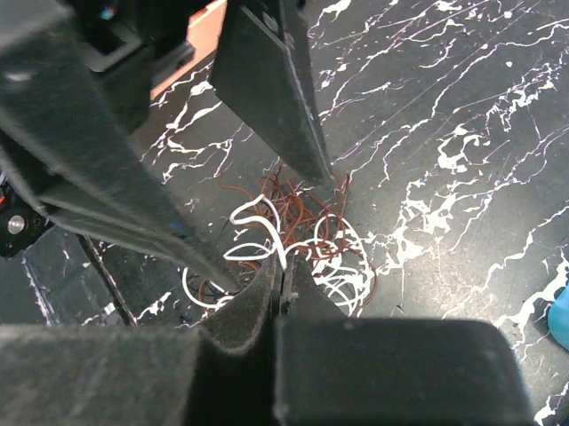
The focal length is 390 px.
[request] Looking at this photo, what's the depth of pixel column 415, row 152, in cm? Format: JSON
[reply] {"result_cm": 33}
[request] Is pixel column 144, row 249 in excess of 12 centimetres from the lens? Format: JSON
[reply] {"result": true}
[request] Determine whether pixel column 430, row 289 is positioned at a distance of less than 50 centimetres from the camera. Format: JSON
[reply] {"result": true}
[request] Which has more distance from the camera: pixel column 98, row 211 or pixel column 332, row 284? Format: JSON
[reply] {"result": "pixel column 332, row 284"}
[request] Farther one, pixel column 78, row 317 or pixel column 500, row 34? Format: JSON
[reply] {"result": "pixel column 78, row 317"}
